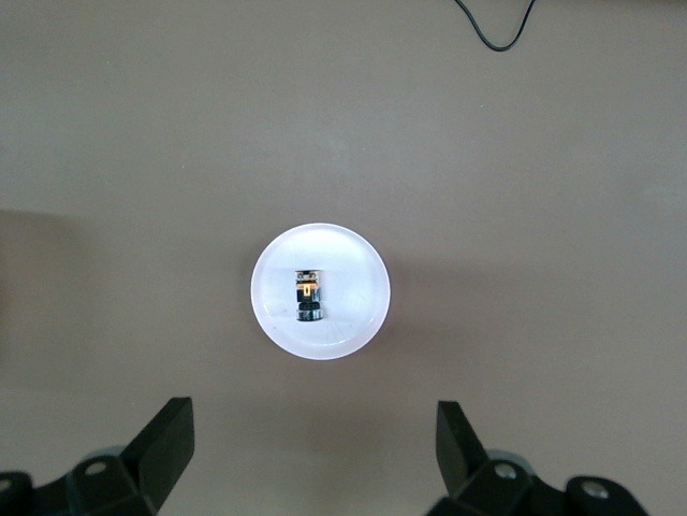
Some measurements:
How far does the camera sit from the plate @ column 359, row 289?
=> 564 millimetres
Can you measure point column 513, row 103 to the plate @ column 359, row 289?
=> 311 millimetres
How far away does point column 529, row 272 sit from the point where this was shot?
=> 557 millimetres
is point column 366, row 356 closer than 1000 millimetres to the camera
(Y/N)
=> Y
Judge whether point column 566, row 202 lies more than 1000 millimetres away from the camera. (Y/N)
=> N
